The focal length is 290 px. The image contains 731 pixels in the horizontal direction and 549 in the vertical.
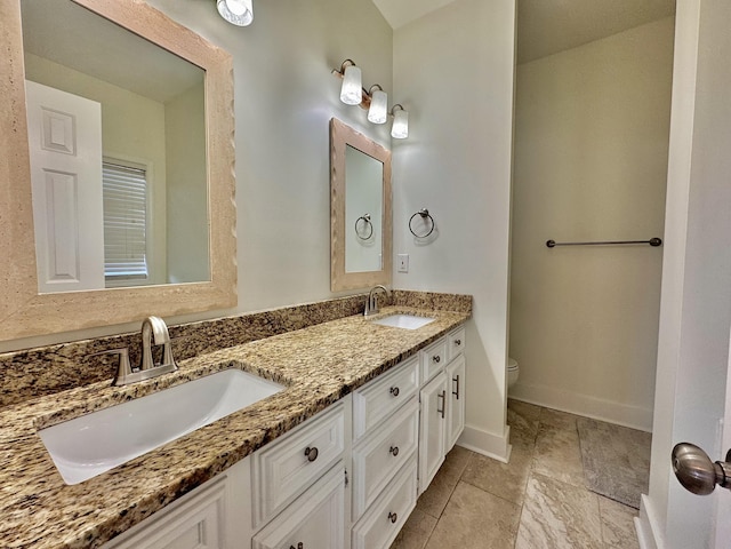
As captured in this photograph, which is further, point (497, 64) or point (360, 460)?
point (497, 64)

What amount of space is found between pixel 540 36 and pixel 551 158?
0.80 metres

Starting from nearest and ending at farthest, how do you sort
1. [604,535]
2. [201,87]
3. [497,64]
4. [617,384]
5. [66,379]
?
[66,379] → [201,87] → [604,535] → [497,64] → [617,384]

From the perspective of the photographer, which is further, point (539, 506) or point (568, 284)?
point (568, 284)

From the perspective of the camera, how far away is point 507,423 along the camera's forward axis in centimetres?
203

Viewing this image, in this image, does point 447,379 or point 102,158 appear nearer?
point 102,158

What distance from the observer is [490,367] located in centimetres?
171

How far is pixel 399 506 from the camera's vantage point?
1.09 metres

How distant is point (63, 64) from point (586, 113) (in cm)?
273

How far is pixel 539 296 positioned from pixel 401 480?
5.89 ft

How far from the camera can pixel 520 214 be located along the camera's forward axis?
7.63ft

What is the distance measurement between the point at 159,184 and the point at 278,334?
25.9 inches

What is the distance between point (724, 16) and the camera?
0.79 metres

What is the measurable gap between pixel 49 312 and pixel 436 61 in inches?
85.1

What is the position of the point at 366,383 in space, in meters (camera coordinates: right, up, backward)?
(0.00, -0.32, -0.87)

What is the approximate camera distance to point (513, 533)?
122cm

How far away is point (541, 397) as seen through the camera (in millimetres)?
2285

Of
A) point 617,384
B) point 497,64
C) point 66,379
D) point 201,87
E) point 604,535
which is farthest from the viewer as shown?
point 617,384

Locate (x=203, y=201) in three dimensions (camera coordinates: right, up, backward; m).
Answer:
(-0.54, 0.24, -0.98)

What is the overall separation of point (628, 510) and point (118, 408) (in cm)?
203

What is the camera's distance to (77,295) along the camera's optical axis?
725 millimetres

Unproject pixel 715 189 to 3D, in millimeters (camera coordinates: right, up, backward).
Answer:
(955, 232, -798)

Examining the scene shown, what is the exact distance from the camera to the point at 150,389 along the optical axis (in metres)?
0.74
